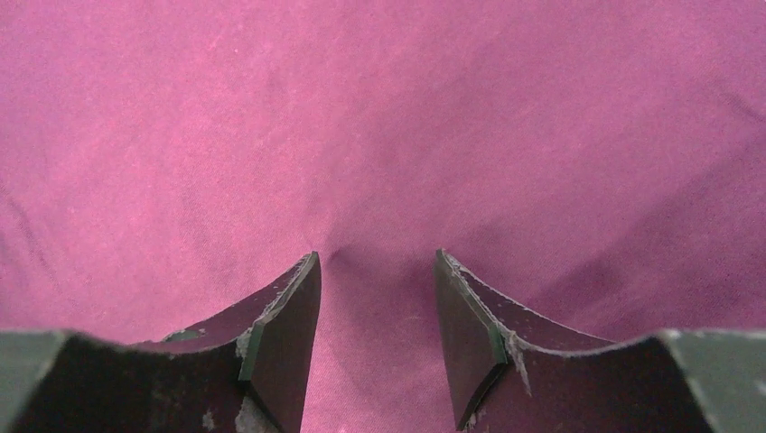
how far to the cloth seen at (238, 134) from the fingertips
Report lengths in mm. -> 80 mm
